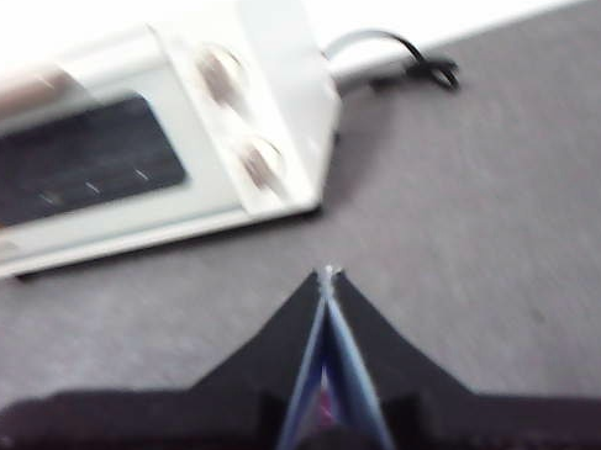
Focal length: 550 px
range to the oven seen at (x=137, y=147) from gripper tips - 36.1 centimetres.
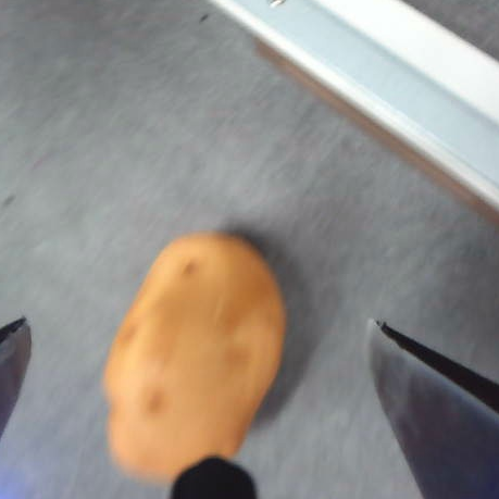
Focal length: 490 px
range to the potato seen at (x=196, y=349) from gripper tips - 3.6 centimetres.
